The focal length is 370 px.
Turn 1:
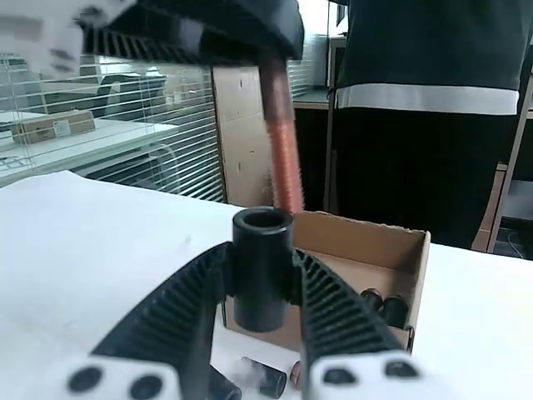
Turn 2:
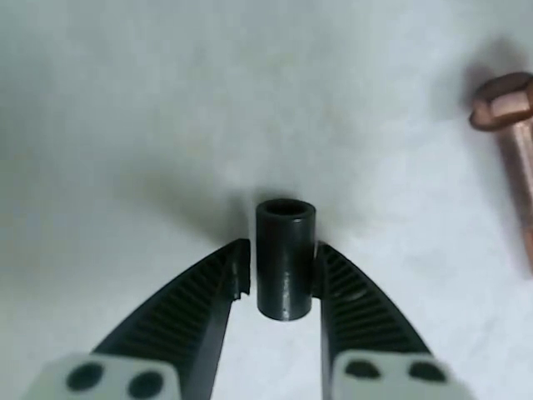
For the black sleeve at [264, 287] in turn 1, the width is 2.2 centimeters.
